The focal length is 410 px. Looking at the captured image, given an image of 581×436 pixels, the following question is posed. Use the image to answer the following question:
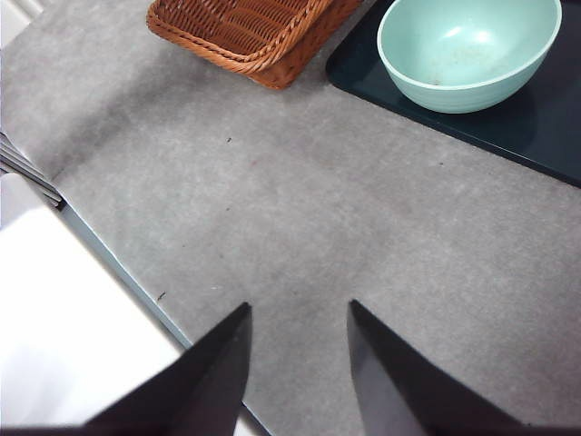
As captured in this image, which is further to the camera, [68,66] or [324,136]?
[68,66]

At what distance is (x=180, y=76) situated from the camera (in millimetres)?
464

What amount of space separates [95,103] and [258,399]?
402 millimetres

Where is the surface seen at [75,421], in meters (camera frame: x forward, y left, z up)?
(0.315, 0.170, -0.157)

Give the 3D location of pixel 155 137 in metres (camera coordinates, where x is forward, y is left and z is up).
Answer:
(0.433, 0.150, 0.084)

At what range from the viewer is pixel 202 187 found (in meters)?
0.381

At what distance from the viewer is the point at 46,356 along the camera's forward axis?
35.1 centimetres

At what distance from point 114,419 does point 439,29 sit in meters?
0.367

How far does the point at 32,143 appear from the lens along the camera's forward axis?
502mm

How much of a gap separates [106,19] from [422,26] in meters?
0.455

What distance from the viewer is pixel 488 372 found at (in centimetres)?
24.4

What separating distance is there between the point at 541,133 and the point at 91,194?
41.2 centimetres

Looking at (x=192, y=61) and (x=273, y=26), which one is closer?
(x=273, y=26)

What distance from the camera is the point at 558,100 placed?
0.301m

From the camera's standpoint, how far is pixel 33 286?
0.391 metres

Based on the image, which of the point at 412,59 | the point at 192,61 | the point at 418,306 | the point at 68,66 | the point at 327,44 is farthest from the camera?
the point at 68,66

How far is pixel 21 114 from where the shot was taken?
0.540 meters

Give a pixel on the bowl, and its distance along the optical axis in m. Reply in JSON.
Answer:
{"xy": [467, 50], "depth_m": 0.341}
